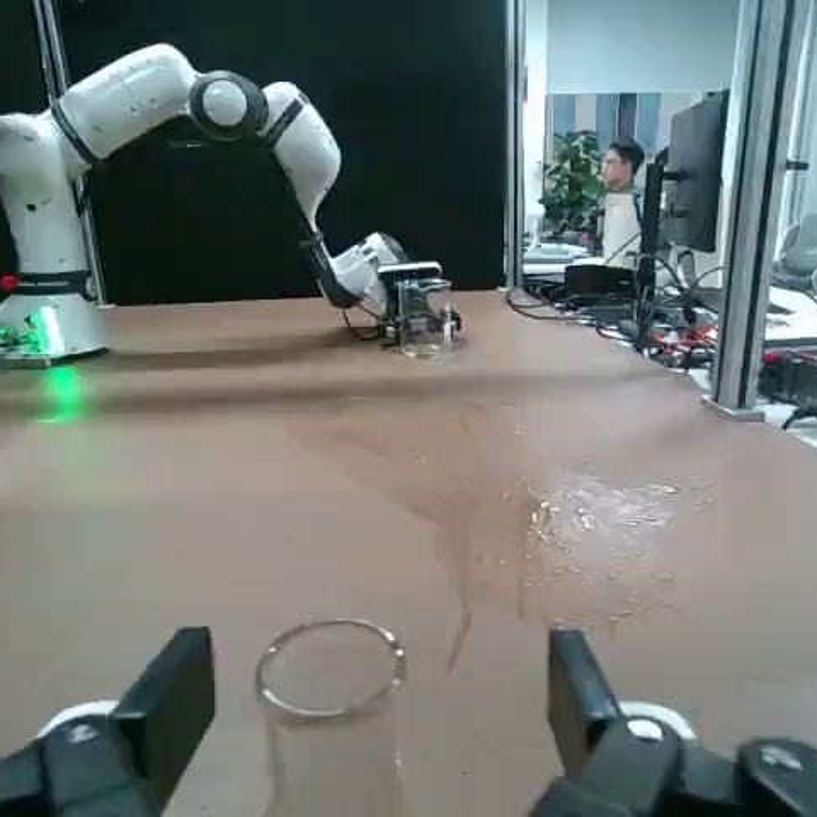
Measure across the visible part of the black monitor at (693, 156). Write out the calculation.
Actual size: about 31.7 cm
Endpoints: (687, 247), (698, 103)
Size in pixels = sqrt((698 - 687)^2 + (247 - 103)^2) = 144 px
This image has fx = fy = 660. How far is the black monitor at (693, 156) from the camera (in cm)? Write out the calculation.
Depth = focal length * actual size / size in pixels = 660 * 31.7 / 144 = 145.3 cm
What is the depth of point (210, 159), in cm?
171.2
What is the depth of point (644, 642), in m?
0.381
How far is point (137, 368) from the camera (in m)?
1.080
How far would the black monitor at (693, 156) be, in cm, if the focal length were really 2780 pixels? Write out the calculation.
Depth = focal length * actual size / size in pixels = 2780 * 31.7 / 144 = 612.0 cm
